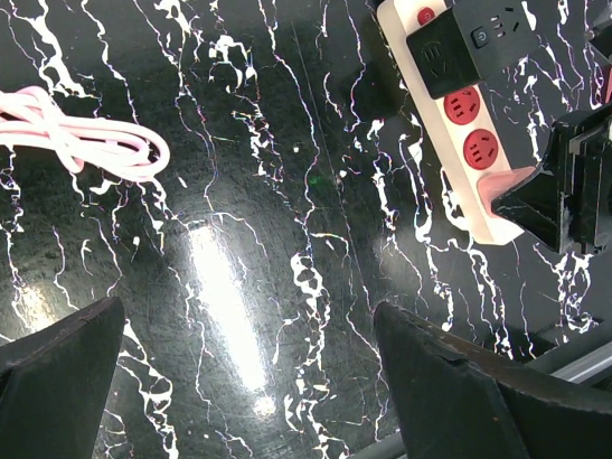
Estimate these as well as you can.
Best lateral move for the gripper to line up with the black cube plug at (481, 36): right.
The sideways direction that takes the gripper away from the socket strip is left.
